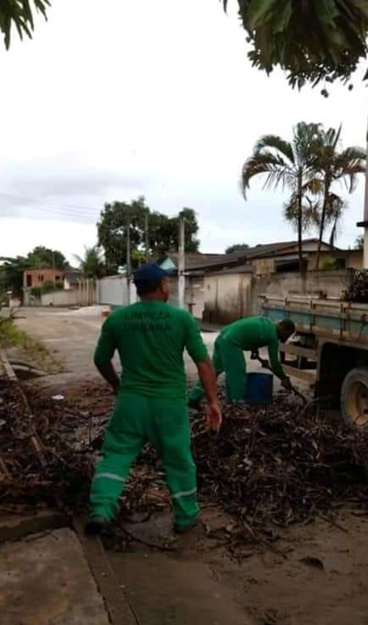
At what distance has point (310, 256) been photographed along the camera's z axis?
23797 mm

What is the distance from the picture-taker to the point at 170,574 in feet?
11.1

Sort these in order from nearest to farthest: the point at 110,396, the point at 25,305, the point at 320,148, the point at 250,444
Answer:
the point at 250,444
the point at 110,396
the point at 320,148
the point at 25,305

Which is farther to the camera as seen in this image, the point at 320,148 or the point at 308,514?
the point at 320,148

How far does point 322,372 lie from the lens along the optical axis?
7469 mm

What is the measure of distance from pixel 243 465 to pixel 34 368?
9.01 m

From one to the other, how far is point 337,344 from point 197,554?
12.8 feet

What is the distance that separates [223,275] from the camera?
2544 cm

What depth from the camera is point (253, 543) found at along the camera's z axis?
3.88m

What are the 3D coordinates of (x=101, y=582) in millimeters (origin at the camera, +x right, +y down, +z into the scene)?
(-397, 1294, 2967)

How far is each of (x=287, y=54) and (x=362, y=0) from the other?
37 centimetres

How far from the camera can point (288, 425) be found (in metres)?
5.48

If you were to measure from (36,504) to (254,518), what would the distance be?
1.44m

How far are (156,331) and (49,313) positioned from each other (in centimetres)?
3844

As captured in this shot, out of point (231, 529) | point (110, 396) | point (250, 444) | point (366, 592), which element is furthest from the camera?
point (110, 396)

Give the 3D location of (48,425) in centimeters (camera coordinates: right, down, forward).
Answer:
(-145, 122, 663)

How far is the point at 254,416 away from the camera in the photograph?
566 centimetres

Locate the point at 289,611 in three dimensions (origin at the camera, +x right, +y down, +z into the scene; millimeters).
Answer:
(523, 1482, 3061)

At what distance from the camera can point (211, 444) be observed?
206 inches

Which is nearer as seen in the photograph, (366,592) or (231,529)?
(366,592)

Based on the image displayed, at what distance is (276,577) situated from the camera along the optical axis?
3.47 metres

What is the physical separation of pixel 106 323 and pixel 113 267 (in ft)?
160

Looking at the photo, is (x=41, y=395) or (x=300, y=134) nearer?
(x=41, y=395)
